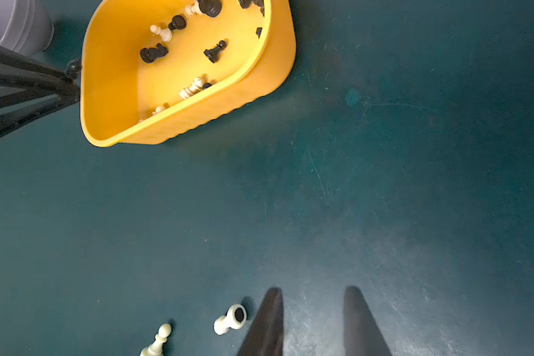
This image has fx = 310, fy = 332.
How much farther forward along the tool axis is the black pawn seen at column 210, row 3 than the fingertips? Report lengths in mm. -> 305 millimetres
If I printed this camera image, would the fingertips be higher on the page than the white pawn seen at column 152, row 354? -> yes
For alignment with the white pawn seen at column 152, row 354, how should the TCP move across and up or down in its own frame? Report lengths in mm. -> left 146 millimetres and down 221 millimetres
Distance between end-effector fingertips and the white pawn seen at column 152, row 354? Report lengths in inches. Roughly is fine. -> 11 inches
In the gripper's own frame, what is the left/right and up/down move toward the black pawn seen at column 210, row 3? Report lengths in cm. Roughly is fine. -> left 11 centimetres and up 5 centimetres
